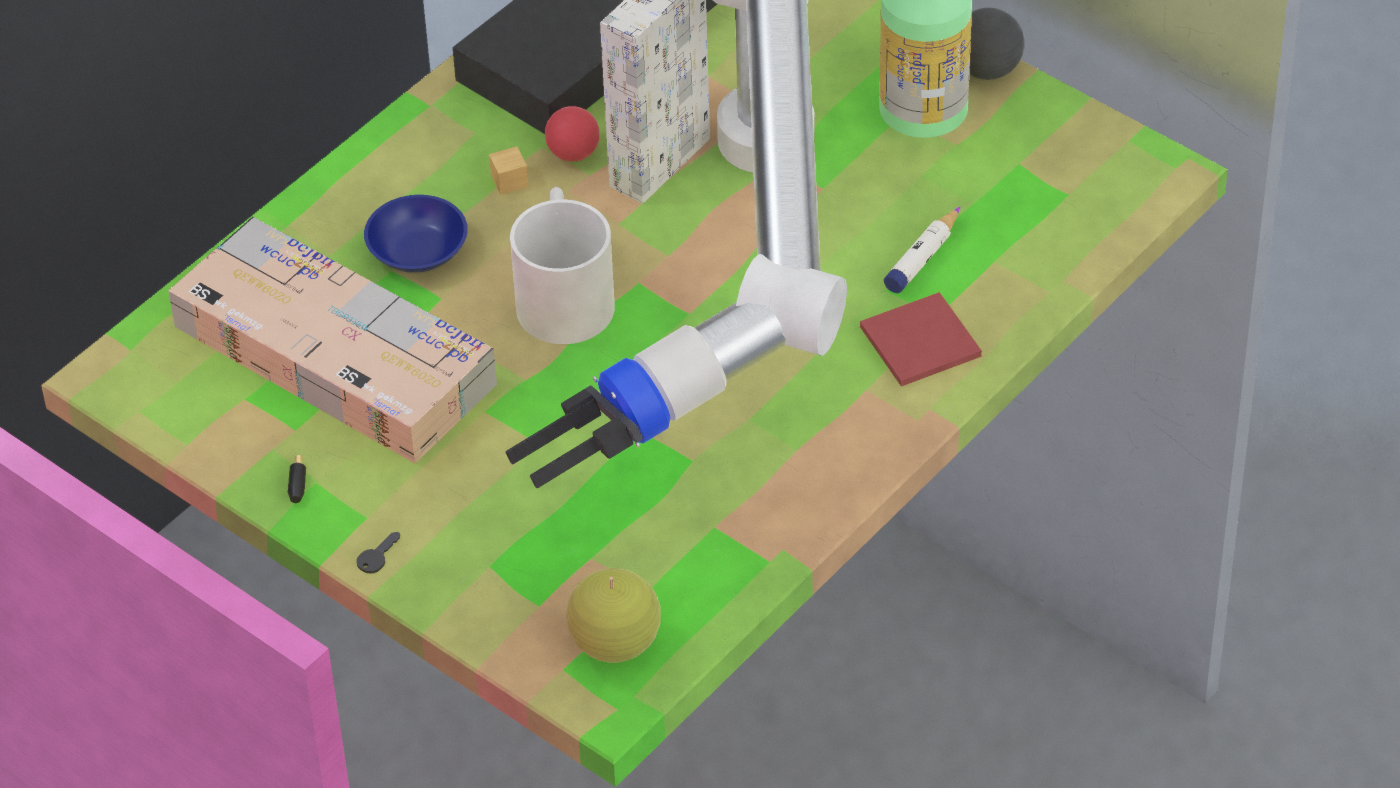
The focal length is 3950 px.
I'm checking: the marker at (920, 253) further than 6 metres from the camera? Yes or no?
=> no
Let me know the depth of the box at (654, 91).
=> 2.98 metres
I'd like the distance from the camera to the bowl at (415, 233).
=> 3.03 metres
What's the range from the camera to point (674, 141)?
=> 3.05 metres
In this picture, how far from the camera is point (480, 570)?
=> 2.81 metres
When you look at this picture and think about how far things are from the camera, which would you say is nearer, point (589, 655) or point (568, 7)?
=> point (589, 655)
